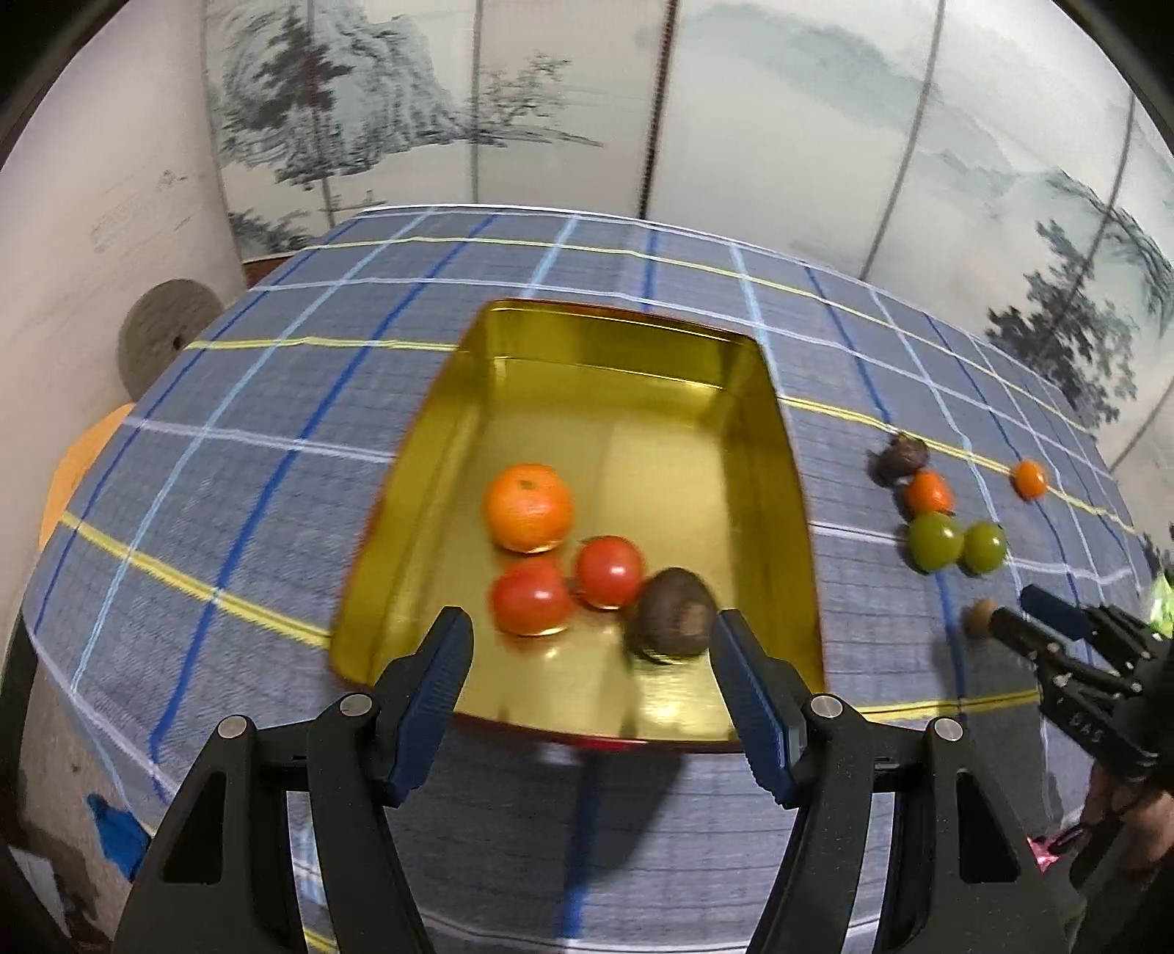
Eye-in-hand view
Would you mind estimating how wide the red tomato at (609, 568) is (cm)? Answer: approximately 2.8 centimeters
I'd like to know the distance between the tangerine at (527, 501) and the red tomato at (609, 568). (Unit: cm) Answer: approximately 4.5 centimeters
